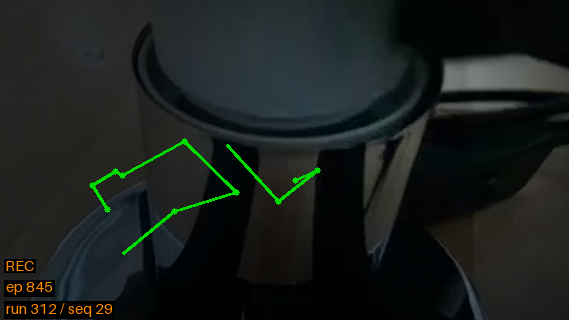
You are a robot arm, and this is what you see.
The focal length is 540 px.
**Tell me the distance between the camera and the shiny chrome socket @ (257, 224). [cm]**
Around 7.4 cm

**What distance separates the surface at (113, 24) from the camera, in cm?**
Around 27.2 cm

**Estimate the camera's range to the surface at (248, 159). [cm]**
Around 6.8 cm

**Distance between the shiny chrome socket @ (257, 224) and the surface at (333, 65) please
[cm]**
Around 2.4 cm

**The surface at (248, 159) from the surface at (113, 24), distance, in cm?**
Around 23.1 cm

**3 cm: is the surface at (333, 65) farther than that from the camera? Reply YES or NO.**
YES

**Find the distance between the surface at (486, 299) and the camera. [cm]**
Around 15.1 cm

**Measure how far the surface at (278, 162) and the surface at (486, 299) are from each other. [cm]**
Around 10.6 cm

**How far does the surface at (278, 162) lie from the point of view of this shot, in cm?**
Around 6.8 cm

